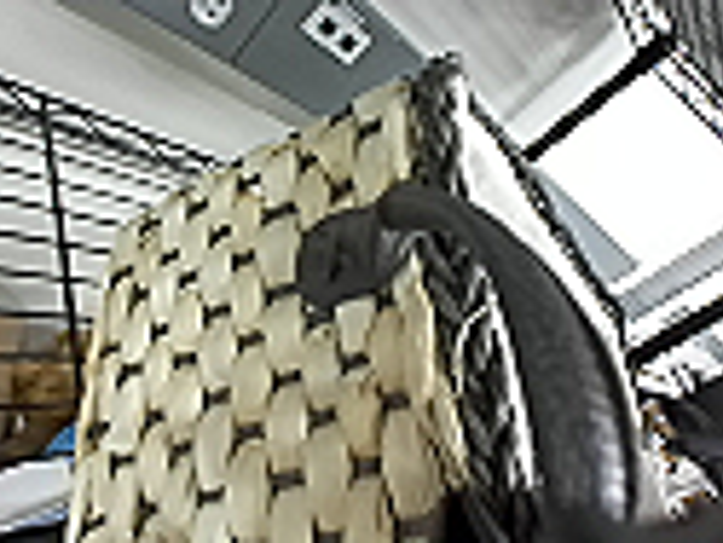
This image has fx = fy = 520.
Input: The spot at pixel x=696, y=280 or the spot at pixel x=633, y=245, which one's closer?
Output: spot at pixel x=633, y=245
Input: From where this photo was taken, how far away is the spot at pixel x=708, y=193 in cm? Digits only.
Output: 127.1
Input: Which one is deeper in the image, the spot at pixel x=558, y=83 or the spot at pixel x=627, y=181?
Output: spot at pixel x=627, y=181
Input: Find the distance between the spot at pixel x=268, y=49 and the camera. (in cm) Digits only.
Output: 49.7
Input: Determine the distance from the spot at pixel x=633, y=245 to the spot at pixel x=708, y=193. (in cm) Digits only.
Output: 22.1
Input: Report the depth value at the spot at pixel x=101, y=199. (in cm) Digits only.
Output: 59.6
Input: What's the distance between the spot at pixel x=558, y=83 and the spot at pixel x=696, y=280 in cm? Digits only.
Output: 162.6
